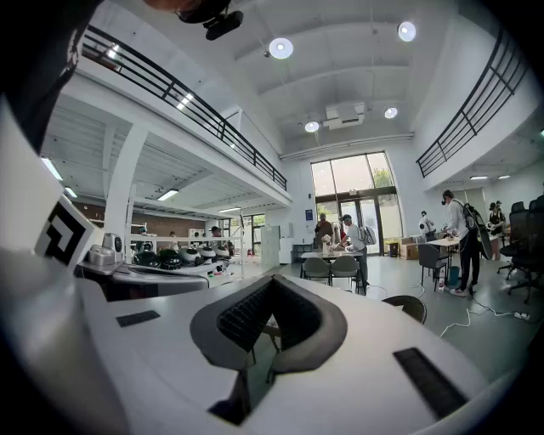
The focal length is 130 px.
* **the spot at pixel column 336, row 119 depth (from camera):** 12.9 feet.
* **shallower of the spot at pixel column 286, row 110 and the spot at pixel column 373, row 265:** The spot at pixel column 373, row 265.
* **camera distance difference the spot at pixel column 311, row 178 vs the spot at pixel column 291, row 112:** 4.8 feet.
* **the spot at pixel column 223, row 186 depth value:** 12.3 feet.
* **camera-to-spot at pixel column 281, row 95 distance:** 11.5 feet.
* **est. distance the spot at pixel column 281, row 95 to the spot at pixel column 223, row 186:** 12.3 feet.
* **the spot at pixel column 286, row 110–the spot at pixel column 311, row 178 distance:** 10.3 feet.
